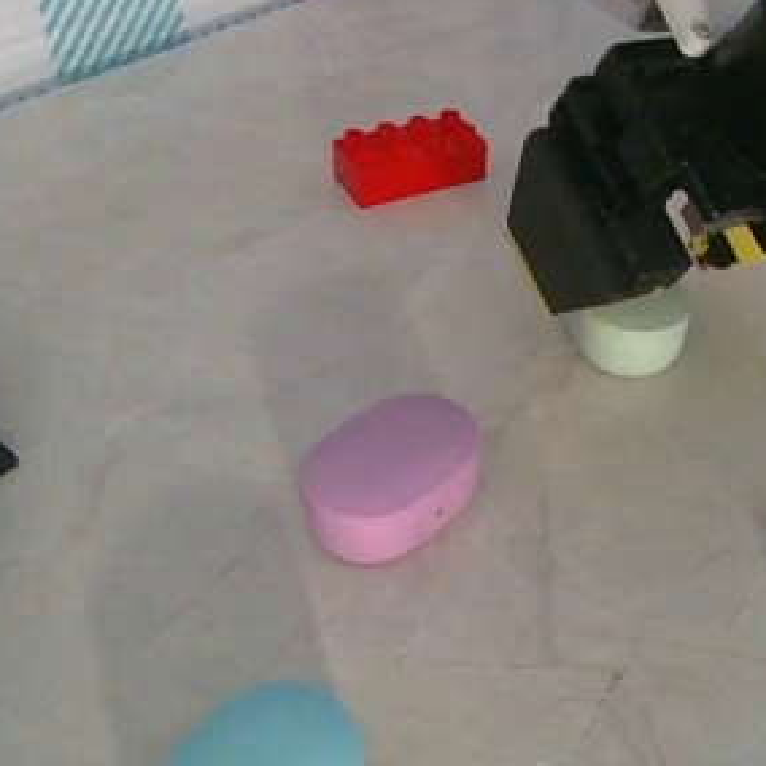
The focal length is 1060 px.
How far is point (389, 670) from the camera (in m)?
0.286
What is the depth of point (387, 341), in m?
0.396
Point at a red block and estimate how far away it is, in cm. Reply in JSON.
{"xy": [411, 157], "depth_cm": 46.7}
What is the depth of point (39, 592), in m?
0.305
